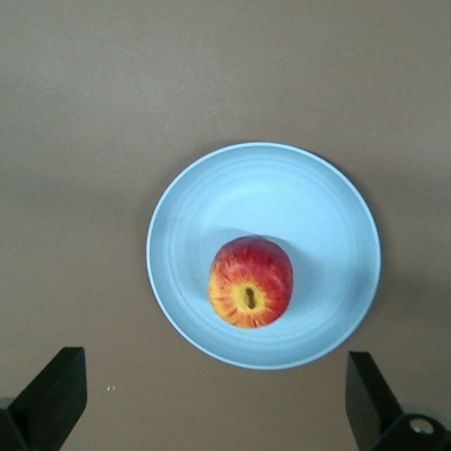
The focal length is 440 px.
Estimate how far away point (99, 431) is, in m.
0.453
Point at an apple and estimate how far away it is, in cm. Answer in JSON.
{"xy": [252, 278], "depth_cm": 33.6}
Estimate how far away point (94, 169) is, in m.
0.408
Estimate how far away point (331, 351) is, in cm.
40.8
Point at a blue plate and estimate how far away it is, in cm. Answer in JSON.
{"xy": [275, 192], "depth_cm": 38.4}
